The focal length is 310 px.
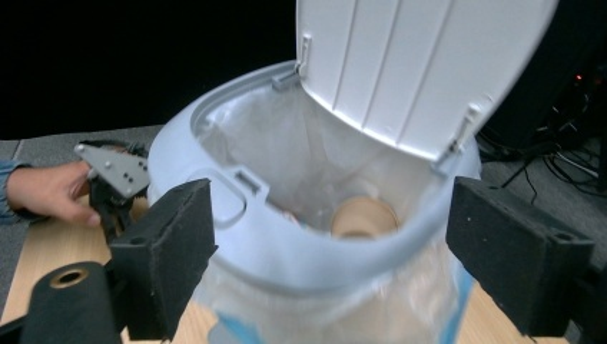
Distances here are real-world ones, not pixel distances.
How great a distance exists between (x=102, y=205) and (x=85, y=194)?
0.104 ft

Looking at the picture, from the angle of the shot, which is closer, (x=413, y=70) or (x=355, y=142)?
(x=413, y=70)

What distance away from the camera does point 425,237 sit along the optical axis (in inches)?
6.26

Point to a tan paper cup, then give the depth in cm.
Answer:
(364, 217), 34.3 cm

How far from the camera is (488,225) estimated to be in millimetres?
74

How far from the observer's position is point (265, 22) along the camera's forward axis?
123.8cm

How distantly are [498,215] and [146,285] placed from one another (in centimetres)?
7.5

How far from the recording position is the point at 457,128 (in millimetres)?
204

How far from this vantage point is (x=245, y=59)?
131.1cm

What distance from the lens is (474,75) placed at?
0.184m

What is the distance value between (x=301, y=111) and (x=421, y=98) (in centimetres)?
11.9

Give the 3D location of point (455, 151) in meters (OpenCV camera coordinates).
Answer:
(0.101, -0.014, 0.205)

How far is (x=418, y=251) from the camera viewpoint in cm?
15.5

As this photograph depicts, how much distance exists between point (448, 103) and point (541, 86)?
1.529 meters

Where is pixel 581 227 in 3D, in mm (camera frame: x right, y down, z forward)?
(1180, 234, 1306)

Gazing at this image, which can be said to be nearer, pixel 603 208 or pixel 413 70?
pixel 413 70

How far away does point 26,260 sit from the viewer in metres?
0.398

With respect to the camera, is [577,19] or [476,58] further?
[577,19]
